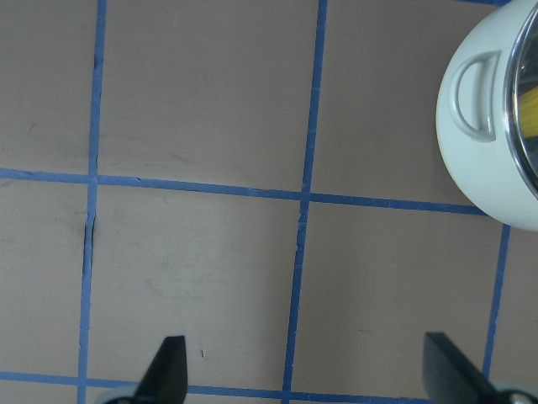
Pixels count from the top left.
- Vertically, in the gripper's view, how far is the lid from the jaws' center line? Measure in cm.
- up 8.6 cm
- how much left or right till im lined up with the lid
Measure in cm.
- right 19.1 cm
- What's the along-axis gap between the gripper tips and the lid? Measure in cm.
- 15.8 cm
